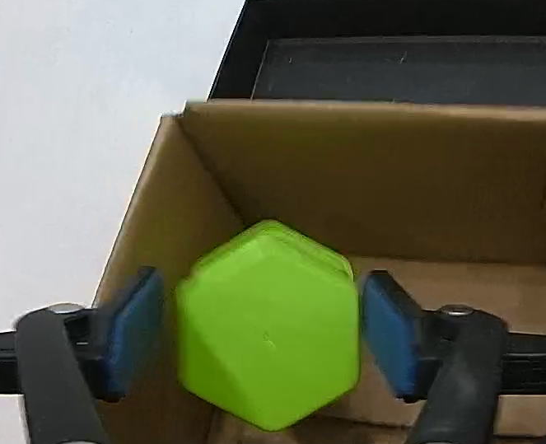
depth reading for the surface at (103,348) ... 99 mm
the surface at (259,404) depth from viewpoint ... 136 mm
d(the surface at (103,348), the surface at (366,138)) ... 115 mm
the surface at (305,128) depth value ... 189 mm
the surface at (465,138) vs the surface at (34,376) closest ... the surface at (34,376)
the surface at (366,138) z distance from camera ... 188 mm
